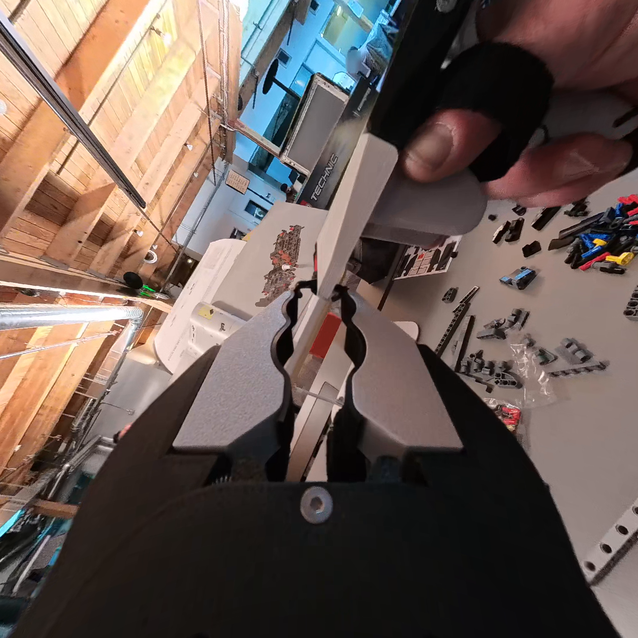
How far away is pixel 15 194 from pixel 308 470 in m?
3.831

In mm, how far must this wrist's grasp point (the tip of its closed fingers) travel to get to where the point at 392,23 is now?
5920

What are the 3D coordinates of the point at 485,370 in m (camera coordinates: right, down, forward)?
(0.189, 0.059, 0.303)

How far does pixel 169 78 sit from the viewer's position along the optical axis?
13.229 ft

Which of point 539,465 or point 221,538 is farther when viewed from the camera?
point 539,465

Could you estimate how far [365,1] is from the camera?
4904 mm

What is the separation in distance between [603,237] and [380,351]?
0.318 m

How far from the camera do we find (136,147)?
3934 mm

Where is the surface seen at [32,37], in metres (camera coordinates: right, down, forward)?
(-2.440, -2.395, 2.276)

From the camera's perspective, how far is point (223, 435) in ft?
0.213

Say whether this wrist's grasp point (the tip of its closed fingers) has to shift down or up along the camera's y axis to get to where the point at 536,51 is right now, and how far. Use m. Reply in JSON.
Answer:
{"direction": "up", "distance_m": 0.066}

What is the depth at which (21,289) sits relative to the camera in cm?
290.1

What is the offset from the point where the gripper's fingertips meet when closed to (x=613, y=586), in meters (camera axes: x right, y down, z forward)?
(0.187, 0.185, 0.018)

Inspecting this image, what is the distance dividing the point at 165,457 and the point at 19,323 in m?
3.787

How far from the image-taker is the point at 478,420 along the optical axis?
0.068m

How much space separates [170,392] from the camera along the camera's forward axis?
0.076 m

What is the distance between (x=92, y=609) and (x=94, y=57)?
4.431 metres

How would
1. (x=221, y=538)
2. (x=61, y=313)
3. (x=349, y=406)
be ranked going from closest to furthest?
(x=221, y=538), (x=349, y=406), (x=61, y=313)

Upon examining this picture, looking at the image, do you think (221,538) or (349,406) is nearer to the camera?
(221,538)

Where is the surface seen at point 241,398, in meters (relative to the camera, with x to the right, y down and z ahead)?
(-0.021, 0.022, 0.074)

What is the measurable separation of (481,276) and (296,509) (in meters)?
0.419

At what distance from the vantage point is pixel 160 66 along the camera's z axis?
3990mm

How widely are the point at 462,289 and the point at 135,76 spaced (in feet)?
17.361

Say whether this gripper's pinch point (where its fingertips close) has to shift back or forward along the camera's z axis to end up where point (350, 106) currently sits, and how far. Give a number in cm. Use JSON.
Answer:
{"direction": "forward", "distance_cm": 44.9}

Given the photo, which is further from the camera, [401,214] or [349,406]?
[401,214]

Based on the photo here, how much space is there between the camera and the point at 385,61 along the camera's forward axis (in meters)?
3.411

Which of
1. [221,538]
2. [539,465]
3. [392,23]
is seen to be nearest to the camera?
[221,538]
